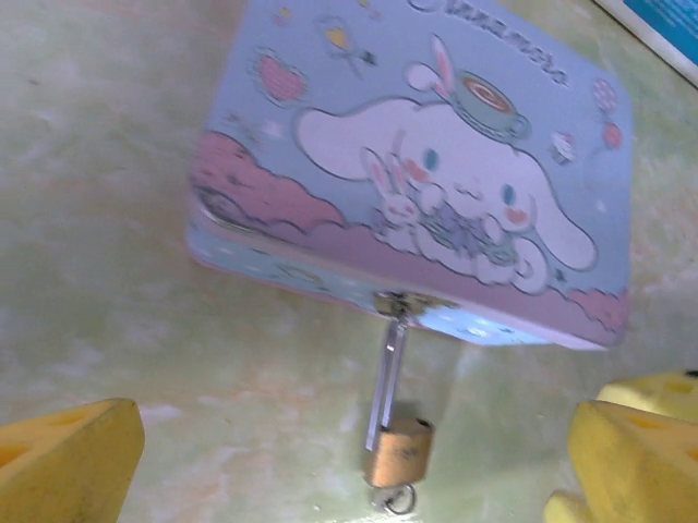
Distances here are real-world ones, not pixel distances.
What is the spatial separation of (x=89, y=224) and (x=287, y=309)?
0.287 feet

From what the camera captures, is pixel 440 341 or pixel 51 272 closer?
pixel 51 272

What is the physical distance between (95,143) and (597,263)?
8.33 inches

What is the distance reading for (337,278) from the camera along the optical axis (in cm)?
15.3

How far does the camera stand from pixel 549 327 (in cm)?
15.6

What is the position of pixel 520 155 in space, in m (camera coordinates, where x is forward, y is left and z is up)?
(0.167, -0.067, 0.041)

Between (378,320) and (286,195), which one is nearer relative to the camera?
(286,195)

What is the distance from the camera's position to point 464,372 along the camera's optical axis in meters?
0.23

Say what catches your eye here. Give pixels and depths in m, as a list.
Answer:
- tiny brass-gold squarish padlock [400,451]: 0.185 m
- flat pastel blue-and-pink cartoon-rabbit tin [436,185]: 0.147 m
- pale green mottled tabletop [132,274]: 0.172 m

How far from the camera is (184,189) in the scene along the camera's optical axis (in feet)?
0.61

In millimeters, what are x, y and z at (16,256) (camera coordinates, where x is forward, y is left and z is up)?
(158, 124, 2)

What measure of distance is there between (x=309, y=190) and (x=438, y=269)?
0.05 meters

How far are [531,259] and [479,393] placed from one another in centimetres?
9.9

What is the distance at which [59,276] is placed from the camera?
16.2cm

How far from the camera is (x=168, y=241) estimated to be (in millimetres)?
180

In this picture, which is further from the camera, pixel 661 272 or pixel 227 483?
pixel 661 272

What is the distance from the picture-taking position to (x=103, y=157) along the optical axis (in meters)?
0.18

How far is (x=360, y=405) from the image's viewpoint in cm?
20.0
